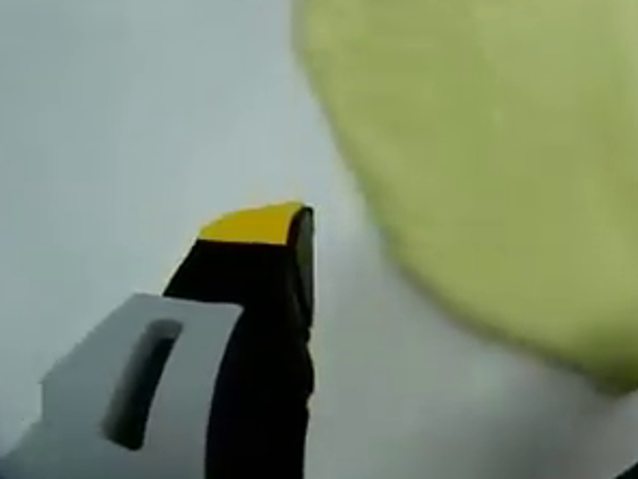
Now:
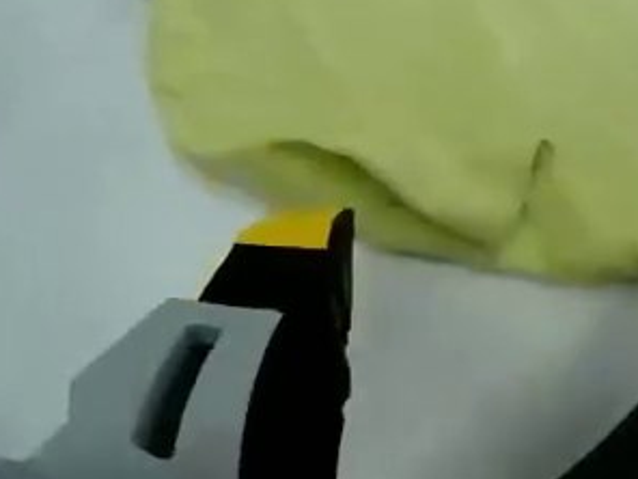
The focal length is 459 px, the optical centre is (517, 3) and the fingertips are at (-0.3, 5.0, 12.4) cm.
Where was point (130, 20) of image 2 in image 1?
out of view
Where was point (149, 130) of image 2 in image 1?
[297, 100]
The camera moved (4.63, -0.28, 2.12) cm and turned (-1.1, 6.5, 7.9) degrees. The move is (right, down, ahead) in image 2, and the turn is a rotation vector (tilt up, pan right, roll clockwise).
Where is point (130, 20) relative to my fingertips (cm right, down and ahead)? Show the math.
In image 1: out of view, so can't triangulate
Depth by eye: about 16.1 cm
Right of the camera: about -18.5 cm
Down from the camera: about 0.8 cm
From the fingertips = (right, down, depth) - fingertips = (-18.5, 0.8, 16.1) - (-0.3, 5.0, 12.4) = (-18.2, -4.2, 3.7) cm
If I closed now, would that point be between the fingertips? no
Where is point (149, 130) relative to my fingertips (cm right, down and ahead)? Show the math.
In image 1: (297, 100)
Lens distortion: too large to triangulate
Depth by eye: about 13.6 cm
Right of the camera: about -14.9 cm
Down from the camera: about 5.1 cm
From the fingertips = (right, down, depth) - fingertips = (-14.9, 5.1, 13.6) - (-0.3, 5.0, 12.4) = (-14.6, 0.1, 1.2) cm
If I closed now, would that point be between the fingertips? no
